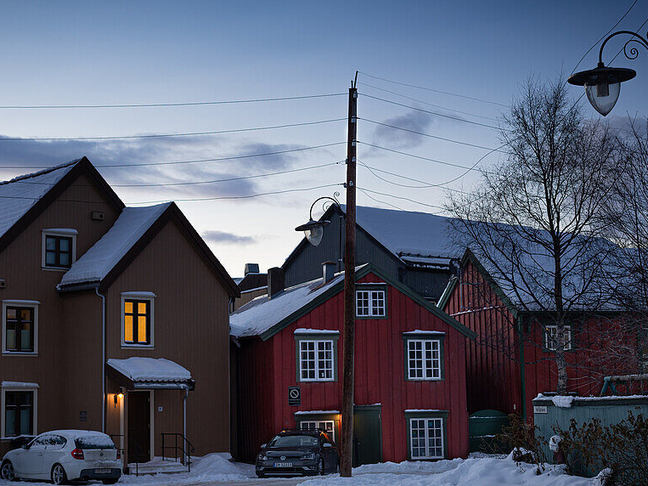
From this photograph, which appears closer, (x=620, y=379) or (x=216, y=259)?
(x=620, y=379)

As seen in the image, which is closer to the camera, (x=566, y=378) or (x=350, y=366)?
(x=350, y=366)

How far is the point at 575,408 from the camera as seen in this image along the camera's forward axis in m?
21.0

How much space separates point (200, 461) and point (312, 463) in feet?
19.4

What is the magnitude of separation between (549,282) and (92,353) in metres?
18.4

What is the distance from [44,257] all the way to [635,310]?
21.1 metres

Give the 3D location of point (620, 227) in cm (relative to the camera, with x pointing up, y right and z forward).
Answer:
(38, 716, 2298)

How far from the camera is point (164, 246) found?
35.1 meters

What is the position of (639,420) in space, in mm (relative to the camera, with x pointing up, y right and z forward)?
(-3405, 6052, 18236)

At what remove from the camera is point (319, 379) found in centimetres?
3661

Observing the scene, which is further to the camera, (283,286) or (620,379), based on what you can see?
(283,286)

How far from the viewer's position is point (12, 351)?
33.2m

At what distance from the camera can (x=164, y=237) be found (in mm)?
35241

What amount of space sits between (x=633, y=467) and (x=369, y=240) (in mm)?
31529

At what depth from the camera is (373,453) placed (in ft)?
121

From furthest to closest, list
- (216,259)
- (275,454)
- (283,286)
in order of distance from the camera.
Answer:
(283,286) → (216,259) → (275,454)

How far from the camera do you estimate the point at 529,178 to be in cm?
3239

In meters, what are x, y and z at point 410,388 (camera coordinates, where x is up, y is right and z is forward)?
(-5.89, 3.50, 38.09)

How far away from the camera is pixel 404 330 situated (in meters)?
38.4

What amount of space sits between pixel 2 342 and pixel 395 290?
609 inches

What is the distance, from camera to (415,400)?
125 ft

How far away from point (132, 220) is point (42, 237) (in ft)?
11.4

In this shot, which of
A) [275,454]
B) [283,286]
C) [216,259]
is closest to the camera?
[275,454]
